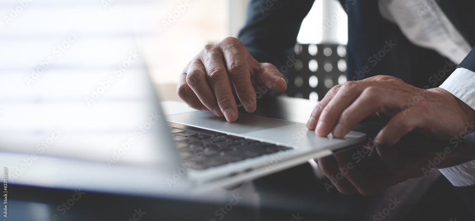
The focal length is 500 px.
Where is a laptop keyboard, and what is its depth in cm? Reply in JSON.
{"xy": [218, 148], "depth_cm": 68.9}
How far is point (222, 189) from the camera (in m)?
0.599
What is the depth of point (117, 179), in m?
0.606
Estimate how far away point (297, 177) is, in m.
0.649
